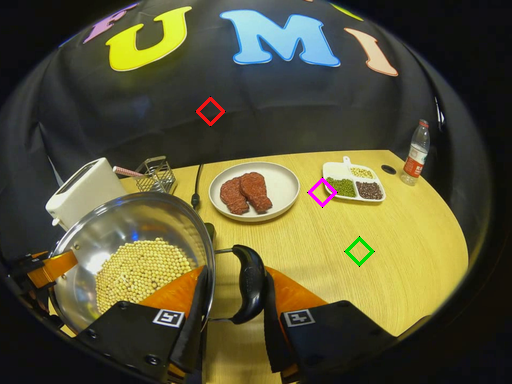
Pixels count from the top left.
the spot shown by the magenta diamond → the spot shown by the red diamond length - 421 millimeters
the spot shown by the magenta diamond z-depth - 402 millimeters
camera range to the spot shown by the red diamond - 471 millimeters
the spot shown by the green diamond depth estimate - 257 millimeters
